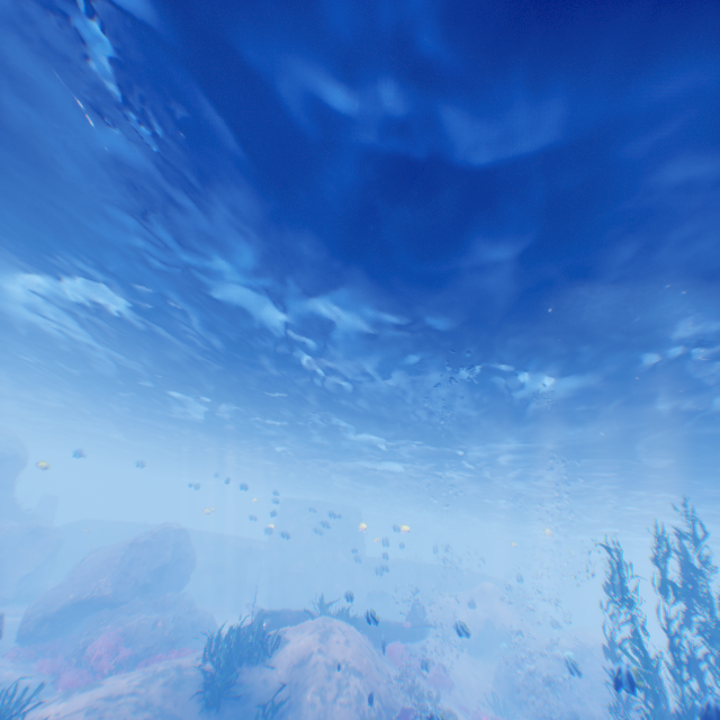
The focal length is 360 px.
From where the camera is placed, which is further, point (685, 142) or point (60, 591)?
point (60, 591)

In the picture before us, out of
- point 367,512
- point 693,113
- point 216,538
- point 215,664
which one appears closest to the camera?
point 693,113

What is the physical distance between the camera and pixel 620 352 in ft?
36.1

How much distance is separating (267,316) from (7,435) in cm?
2954

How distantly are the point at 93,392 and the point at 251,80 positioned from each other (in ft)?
80.8

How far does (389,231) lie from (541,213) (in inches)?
125

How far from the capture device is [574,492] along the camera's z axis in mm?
26781

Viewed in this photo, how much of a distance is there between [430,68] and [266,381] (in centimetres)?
1438

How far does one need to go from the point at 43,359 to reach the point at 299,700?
20.7 meters

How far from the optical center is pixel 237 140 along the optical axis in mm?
7000

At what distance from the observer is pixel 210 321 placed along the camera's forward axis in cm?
1325

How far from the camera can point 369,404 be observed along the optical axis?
17953 millimetres

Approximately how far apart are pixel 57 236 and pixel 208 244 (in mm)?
4736

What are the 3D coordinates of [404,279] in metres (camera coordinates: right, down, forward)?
(1.20, -2.16, 9.69)

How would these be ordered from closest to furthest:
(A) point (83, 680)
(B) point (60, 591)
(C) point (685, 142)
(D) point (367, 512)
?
(C) point (685, 142) → (A) point (83, 680) → (B) point (60, 591) → (D) point (367, 512)

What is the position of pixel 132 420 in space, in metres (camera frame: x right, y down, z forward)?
(-18.37, 4.85, 29.03)

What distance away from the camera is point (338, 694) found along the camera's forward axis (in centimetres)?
1120

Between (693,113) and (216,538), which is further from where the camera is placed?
(216,538)

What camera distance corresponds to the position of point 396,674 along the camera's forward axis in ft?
51.4

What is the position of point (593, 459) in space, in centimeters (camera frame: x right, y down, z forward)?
(1286, 548, 1983)

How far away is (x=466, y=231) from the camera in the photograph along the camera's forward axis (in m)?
8.01

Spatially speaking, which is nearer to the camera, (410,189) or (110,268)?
(410,189)

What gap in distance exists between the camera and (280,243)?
924cm
